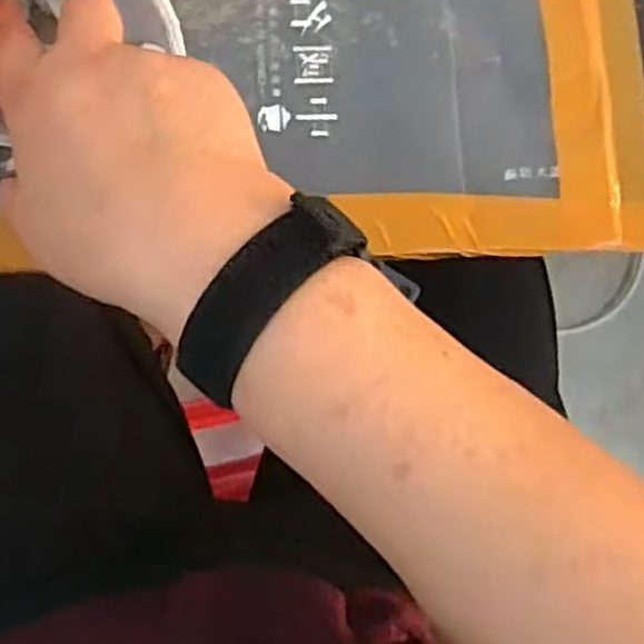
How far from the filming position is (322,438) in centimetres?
23.2

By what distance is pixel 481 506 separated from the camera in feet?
0.744

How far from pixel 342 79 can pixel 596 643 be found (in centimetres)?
22.0

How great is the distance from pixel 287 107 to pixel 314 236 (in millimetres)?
117

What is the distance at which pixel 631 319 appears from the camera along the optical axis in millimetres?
1140

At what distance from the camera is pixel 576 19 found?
0.351 metres

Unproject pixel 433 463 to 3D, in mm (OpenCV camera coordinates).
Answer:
(28, 35, 229)

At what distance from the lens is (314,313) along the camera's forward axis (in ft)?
0.747

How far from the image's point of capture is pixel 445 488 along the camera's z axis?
0.228 meters

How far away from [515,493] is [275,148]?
0.172 metres

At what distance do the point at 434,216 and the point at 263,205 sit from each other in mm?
114

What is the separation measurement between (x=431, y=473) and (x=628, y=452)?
3.245ft

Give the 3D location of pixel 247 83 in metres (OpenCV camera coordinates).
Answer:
(-0.032, -0.102, 0.331)

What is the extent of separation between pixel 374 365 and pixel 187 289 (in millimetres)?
58

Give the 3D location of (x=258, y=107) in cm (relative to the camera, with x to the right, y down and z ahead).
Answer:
(-2.7, -9.2, 33.1)

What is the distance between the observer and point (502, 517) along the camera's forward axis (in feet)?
0.741

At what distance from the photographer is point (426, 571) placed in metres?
0.235

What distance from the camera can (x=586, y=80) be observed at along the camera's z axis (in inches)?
13.73
